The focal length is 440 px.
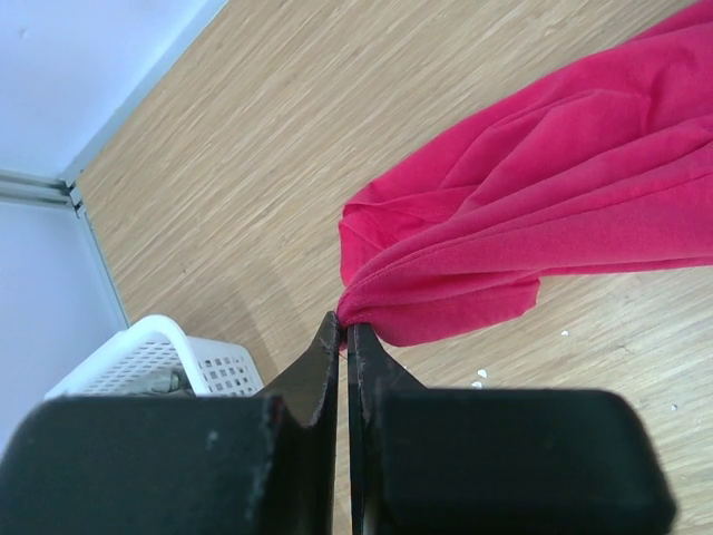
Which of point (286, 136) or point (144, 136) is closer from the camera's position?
point (286, 136)

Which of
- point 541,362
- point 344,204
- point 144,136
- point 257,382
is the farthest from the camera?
point 144,136

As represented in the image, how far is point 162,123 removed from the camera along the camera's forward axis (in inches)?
19.03

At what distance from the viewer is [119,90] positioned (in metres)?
0.51

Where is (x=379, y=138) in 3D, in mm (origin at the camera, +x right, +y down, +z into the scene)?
(18, -110, 365)

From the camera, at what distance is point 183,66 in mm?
469

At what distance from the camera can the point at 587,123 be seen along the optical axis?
0.871 feet

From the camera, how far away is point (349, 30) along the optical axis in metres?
0.38

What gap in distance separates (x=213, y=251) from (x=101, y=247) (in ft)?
0.60

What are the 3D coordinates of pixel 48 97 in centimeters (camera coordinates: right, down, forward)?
(-34.1, -19.0, 47.8)

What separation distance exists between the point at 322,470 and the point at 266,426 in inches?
0.91

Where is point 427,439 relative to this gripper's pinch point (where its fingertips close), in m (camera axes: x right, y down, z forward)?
(0.008, -0.006, -0.118)

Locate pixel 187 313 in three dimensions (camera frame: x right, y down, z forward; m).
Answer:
(-0.181, 0.047, 0.465)

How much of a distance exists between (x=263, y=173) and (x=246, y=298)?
4.80 inches

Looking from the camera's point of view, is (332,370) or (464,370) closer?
(332,370)

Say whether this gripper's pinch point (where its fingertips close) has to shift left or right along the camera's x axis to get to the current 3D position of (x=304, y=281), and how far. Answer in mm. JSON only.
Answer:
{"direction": "left", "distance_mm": 45}

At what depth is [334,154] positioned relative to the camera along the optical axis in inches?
15.13

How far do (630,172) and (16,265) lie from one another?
2.058ft

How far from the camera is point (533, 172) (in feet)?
0.89

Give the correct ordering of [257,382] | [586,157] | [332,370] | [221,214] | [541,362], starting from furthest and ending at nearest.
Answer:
[221,214]
[257,382]
[541,362]
[586,157]
[332,370]

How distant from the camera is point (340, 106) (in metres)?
0.38

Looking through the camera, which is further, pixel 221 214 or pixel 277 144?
pixel 221 214

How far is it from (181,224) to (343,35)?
0.832 ft

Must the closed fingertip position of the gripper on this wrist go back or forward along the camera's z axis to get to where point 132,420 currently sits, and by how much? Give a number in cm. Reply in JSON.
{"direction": "back", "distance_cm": 11.7}

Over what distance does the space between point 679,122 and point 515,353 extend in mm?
178

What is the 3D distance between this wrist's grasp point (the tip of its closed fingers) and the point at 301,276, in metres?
0.26

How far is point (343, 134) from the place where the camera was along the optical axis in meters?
0.38
